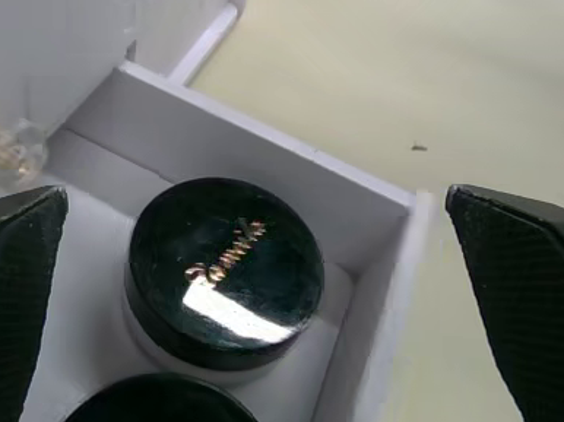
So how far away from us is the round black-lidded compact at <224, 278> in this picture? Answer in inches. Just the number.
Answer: 5.9
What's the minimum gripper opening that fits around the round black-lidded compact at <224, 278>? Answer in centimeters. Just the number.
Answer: 5.1
